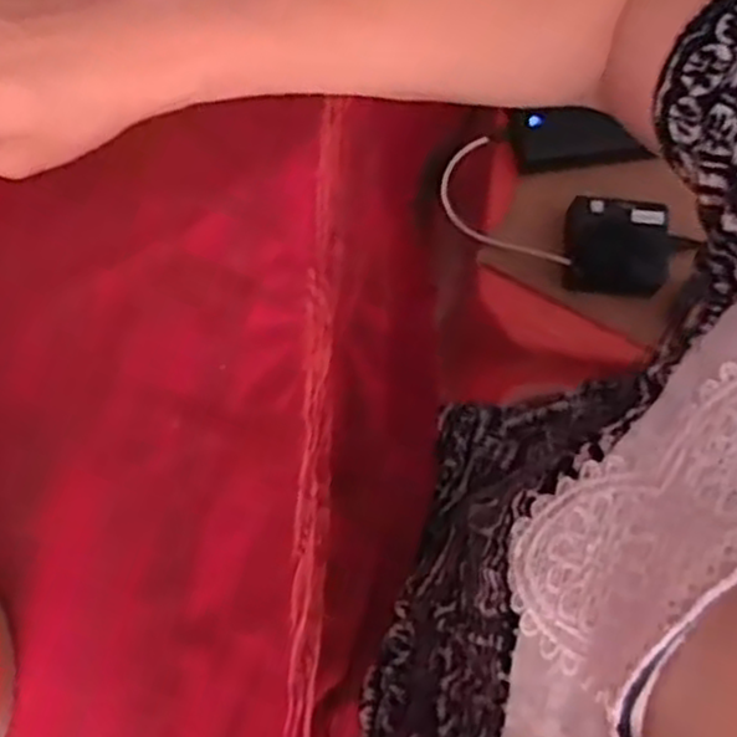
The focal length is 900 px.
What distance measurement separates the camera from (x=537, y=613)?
0.309 meters

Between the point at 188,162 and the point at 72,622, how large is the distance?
8.08 inches

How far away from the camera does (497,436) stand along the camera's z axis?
0.578 meters

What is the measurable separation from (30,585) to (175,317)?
0.409ft

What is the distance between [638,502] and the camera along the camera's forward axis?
29.5 centimetres

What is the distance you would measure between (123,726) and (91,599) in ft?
0.165

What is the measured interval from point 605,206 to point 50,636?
0.543 metres

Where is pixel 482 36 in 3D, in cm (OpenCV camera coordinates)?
(4.6, -13.4, 36.0)

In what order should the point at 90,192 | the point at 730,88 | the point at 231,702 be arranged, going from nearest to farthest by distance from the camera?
1. the point at 730,88
2. the point at 231,702
3. the point at 90,192

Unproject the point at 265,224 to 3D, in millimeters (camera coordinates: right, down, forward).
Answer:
(-47, -66, 410)

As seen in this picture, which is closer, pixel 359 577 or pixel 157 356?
pixel 157 356

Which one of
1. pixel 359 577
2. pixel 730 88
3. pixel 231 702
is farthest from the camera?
pixel 359 577

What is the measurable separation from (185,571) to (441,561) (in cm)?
15.5

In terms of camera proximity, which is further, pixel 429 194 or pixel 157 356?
pixel 429 194

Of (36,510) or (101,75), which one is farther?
(36,510)

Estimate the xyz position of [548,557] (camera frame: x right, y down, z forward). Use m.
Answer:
(0.062, 0.065, 0.314)

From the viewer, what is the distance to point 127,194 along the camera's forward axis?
400 millimetres

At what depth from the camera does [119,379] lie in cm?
38.3

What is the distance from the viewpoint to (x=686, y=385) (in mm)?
301

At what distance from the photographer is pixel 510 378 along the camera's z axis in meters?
0.806

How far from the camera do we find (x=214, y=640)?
362mm

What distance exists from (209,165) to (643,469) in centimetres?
23.6

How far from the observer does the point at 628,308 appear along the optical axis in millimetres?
751
